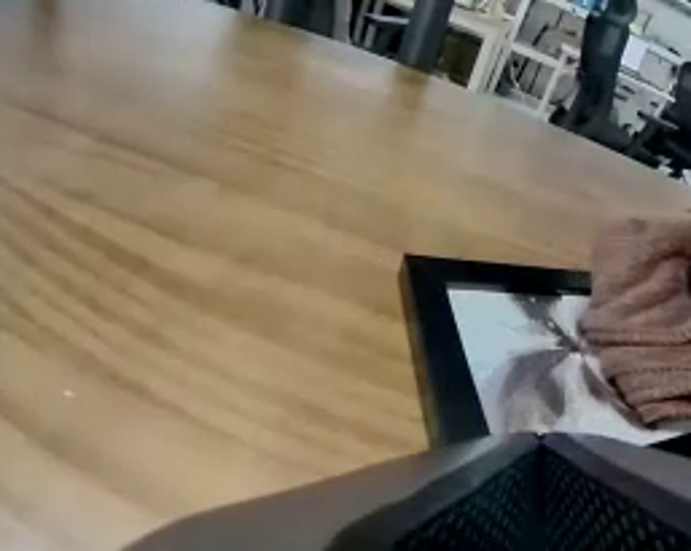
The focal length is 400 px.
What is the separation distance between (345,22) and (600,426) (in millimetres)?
1465

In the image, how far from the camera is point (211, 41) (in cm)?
39.8

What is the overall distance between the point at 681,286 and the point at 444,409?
101 mm

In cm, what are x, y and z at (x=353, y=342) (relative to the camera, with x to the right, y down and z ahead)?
(0.2, 2.4, 15.1)

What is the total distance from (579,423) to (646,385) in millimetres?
36

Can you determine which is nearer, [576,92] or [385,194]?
[385,194]

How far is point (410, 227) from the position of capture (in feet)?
0.692

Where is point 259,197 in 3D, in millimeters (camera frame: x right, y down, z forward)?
(-43, -37, 210)

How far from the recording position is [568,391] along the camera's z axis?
0.131 m

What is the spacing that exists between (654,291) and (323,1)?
54.49 inches

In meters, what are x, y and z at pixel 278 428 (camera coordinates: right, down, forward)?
(-0.021, 0.044, 0.124)

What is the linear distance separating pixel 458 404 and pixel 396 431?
0.069 feet

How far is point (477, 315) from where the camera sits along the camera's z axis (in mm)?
155

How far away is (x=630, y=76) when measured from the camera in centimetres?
188.4

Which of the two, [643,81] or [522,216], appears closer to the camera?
[522,216]

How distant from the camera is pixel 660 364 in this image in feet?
0.402

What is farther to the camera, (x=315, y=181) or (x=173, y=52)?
(x=173, y=52)

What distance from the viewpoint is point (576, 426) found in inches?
4.70

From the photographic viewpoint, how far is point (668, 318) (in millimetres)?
119

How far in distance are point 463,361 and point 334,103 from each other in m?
0.259

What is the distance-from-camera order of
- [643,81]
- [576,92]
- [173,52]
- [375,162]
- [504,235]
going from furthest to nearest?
[643,81], [576,92], [173,52], [375,162], [504,235]

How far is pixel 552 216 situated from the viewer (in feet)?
0.810

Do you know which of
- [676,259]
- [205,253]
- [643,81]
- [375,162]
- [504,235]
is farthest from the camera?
[643,81]
